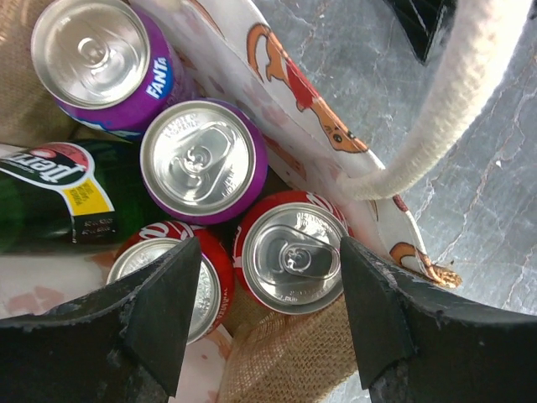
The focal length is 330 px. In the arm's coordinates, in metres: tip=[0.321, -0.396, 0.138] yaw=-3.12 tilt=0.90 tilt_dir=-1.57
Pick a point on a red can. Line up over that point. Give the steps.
Red can: at (289, 263)
Spot straight below the gripper: (268, 242)
Gap right in the picture ≈ 0.010 m
Gap up in the picture ≈ -0.010 m
Picture right, in the arm's axes = (cos(yaw), sin(yaw)) = (cos(-3.12), sin(-3.12)) = (-1.000, -0.022)
Picture up, in the arm's axes = (-sin(yaw), cos(yaw)) = (0.022, -1.000)
Move = gap right * picture right + gap up * picture up = 0.010 * (-1.000, -0.022) + (-0.010) * (0.022, -1.000) = (-0.010, 0.010) m
Target = tip + move = (0.321, -0.396) + (-0.010, 0.010) = (0.311, -0.386) m
Distance to move = sqrt((-0.010)^2 + 0.010^2) = 0.014 m
Lined up to begin with (within 0.02 m)? 0.014 < 0.02, so yes
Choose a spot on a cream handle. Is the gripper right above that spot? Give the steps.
Cream handle: at (445, 109)
Spot straight below the gripper: (268, 242)
Gap right in the picture ≈ 0.033 m
Gap up in the picture ≈ 0.034 m
Picture right, in the arm's axes = (cos(yaw), sin(yaw)) = (cos(-3.12), sin(-3.12)) = (-1.000, -0.022)
Picture up, in the arm's axes = (-sin(yaw), cos(yaw)) = (0.022, -1.000)
Move = gap right * picture right + gap up * picture up = 0.033 * (-1.000, -0.022) + 0.034 * (0.022, -1.000) = (-0.032, -0.035) m
Target = tip + move = (0.321, -0.396) + (-0.032, -0.035) = (0.289, -0.431) m
Distance to move = sqrt((-0.032)^2 + (-0.035)^2) = 0.047 m
Lined up (within 0.02 m)? 0.047 >= 0.02, so no
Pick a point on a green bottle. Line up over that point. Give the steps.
Green bottle: at (51, 196)
Spot straight below the gripper: (268, 242)
Gap right in the picture ≈ -0.091 m
Gap up in the picture ≈ 0.021 m
Picture right, in the arm's axes = (cos(yaw), sin(yaw)) = (cos(-3.12), sin(-3.12)) = (-1.000, -0.022)
Picture up, in the arm's axes = (-sin(yaw), cos(yaw)) = (0.022, -1.000)
Move = gap right * picture right + gap up * picture up = -0.091 * (-1.000, -0.022) + 0.021 * (0.022, -1.000) = (0.091, -0.019) m
Target = tip + move = (0.321, -0.396) + (0.091, -0.019) = (0.412, -0.415) m
Distance to move = sqrt(0.091^2 + (-0.019)^2) = 0.093 m
Lined up to begin with (within 0.02 m)? 0.093 >= 0.02, so no
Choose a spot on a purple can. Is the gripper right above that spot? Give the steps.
Purple can: at (200, 159)
Spot straight below the gripper: (268, 242)
Gap right in the picture ≈ -0.032 m
Gap up in the picture ≈ 0.039 m
Picture right, in the arm's axes = (cos(yaw), sin(yaw)) = (cos(-3.12), sin(-3.12)) = (-1.000, -0.022)
Picture up, in the arm's axes = (-sin(yaw), cos(yaw)) = (0.022, -1.000)
Move = gap right * picture right + gap up * picture up = -0.032 * (-1.000, -0.022) + 0.039 * (0.022, -1.000) = (0.033, -0.038) m
Target = tip + move = (0.321, -0.396) + (0.033, -0.038) = (0.354, -0.434) m
Distance to move = sqrt(0.033^2 + (-0.038)^2) = 0.050 m
Lined up (within 0.02 m)? 0.050 >= 0.02, so no
